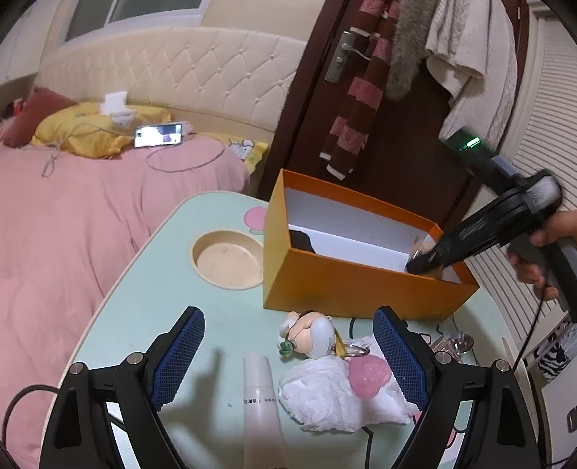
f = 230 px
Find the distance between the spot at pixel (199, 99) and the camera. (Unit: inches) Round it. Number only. 28
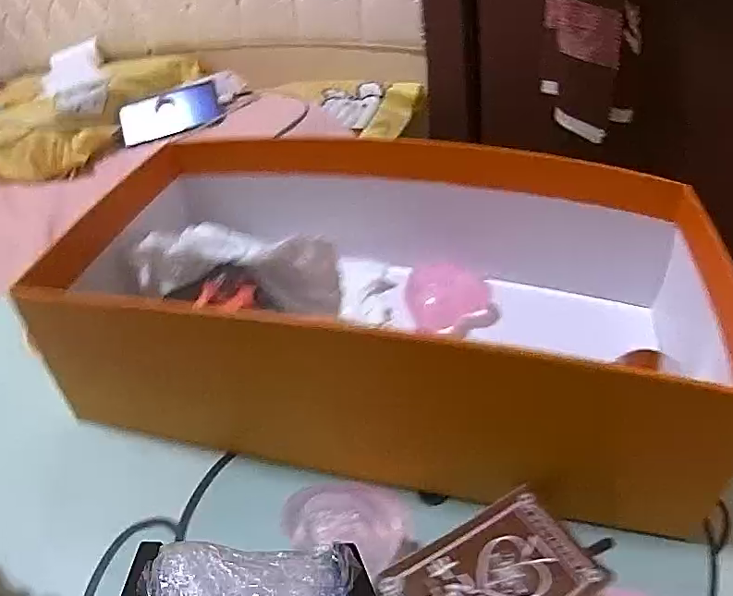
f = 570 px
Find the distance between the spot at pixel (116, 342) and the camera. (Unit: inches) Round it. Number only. 7
